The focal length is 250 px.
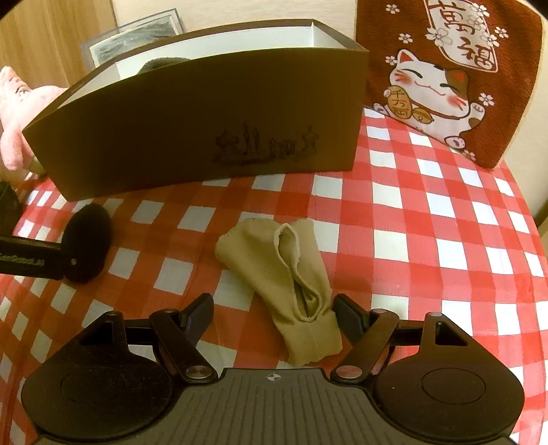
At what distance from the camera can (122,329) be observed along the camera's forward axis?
71mm

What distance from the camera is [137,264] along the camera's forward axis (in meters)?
0.192

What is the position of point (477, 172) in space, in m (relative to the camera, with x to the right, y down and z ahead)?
(0.241, -0.076, 0.227)

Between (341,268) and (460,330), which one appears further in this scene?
(341,268)

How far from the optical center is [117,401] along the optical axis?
0.040 meters

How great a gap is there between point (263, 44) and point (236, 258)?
0.347 meters

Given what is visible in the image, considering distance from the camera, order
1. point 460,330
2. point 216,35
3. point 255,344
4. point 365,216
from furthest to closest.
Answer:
point 216,35 > point 365,216 > point 255,344 > point 460,330

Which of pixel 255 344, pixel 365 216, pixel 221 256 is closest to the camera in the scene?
pixel 255 344

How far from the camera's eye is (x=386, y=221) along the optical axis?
0.646ft

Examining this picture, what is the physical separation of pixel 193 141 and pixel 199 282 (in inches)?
4.67

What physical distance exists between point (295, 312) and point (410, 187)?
166mm

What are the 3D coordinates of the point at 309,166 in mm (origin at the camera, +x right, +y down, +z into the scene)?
(33, -65, 230)

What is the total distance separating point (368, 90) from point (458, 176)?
16.6 cm

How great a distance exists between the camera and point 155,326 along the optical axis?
8.0 cm

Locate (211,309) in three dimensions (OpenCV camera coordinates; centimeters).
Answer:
(-3.2, 3.8, 12.6)

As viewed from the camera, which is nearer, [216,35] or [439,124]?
[439,124]

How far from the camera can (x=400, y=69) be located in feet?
0.774

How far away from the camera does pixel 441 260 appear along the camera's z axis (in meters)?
0.171

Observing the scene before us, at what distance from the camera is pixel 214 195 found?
0.748 ft

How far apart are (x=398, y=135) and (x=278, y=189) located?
17.4 centimetres

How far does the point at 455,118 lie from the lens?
8.75 inches

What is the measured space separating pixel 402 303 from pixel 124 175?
0.275 metres

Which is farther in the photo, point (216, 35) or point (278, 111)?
point (216, 35)
